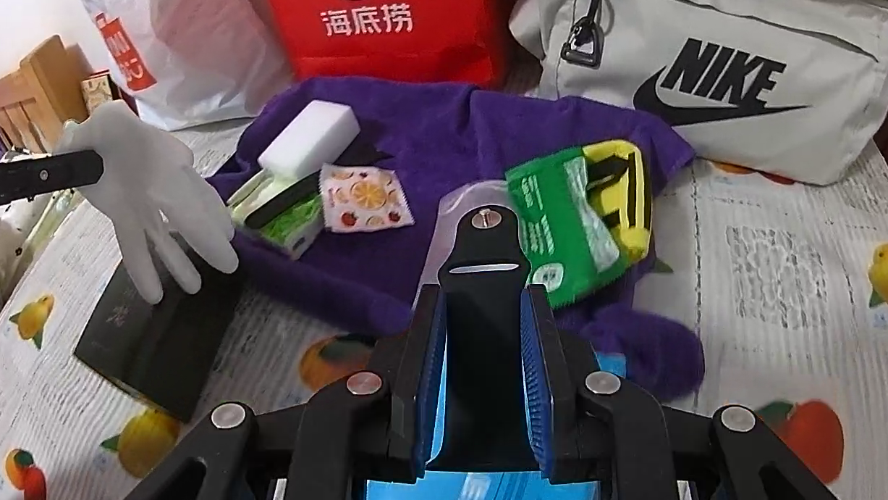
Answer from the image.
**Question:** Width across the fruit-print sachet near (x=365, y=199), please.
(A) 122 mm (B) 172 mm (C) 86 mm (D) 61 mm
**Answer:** D

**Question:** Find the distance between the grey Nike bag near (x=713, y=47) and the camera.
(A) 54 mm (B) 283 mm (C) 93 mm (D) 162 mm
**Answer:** B

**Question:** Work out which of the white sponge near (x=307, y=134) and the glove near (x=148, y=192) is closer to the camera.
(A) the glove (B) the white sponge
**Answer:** A

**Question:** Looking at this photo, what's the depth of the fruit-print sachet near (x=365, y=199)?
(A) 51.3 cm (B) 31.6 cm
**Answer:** B

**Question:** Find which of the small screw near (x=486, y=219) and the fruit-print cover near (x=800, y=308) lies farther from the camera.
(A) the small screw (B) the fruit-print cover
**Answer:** B

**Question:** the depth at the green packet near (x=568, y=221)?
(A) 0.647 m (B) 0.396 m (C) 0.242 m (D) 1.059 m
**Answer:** C

